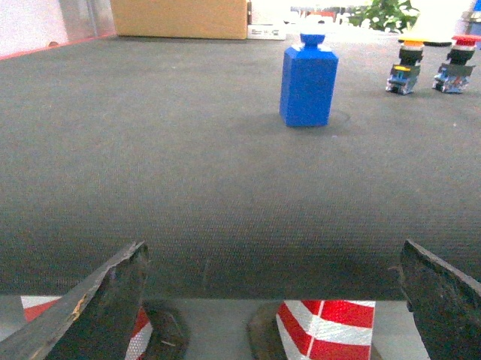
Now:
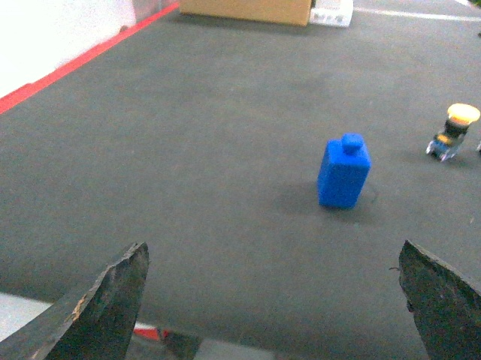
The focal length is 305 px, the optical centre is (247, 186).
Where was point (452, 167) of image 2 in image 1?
[414, 97]
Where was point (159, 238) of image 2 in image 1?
[82, 164]
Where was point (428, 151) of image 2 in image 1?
[388, 89]
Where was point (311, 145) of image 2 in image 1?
[267, 93]
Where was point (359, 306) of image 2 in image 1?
[361, 196]
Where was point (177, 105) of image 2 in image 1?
[112, 78]
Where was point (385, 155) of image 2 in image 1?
[347, 94]
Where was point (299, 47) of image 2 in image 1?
[241, 48]
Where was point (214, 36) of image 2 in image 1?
[153, 44]
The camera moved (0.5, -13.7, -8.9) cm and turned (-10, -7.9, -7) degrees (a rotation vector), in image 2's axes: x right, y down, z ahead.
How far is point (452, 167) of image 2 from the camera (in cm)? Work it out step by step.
Match in image 1: (414, 97)
Lens distortion: small
Corrected for the turn = (414, 97) rotated by (10, 7.9, 7) degrees = (503, 51)
Shift in y = 51 - 167 = -116 px
Pixels from centre = 51 - 186 = -135 px
Depth = (focal length × move down - pixels from centre × move ahead) / shift = (305 × (-13.7) - (-135) × (-8.9)) / (-116) = (-4178.5 - 1201.5) / (-116) = -5380 / (-116) = 46.4 cm
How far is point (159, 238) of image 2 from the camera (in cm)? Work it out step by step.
Match in image 1: (82, 164)
Lens distortion: small
Corrected for the turn = (82, 164) rotated by (10, 7.9, 7) degrees = (135, 95)
Shift in y = 95 - 238 = -143 px
Pixels from centre = 95 - 186 = -91 px
Depth = (focal length × move down - pixels from centre × move ahead) / shift = (305 × (-13.7) - (-91) × (-8.9)) / (-143) = (-4178.5 - 809.9) / (-143) = -4988.4 / (-143) = 34.9 cm
